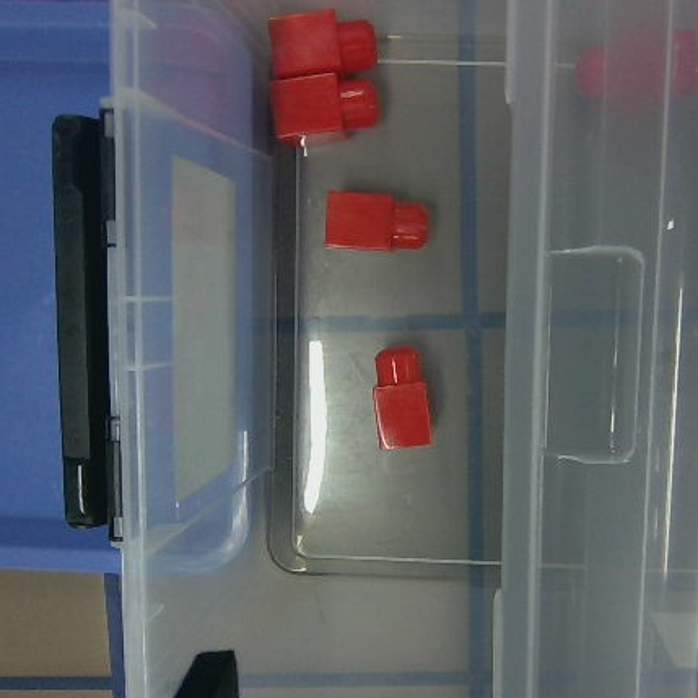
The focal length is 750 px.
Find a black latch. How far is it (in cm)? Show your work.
Position in the image: (83, 139)
Edge pixels: (82, 118), (90, 526)
Size in pixels = sqrt((90 - 82)^2 + (526 - 118)^2) = 408 px
Actual size: about 17.4 cm
Depth = focal length * actual size / size in pixels = 750 * 17.4 / 408 = 32.0 cm
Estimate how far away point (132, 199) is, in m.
0.293
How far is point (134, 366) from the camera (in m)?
0.302
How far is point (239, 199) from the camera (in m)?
0.398
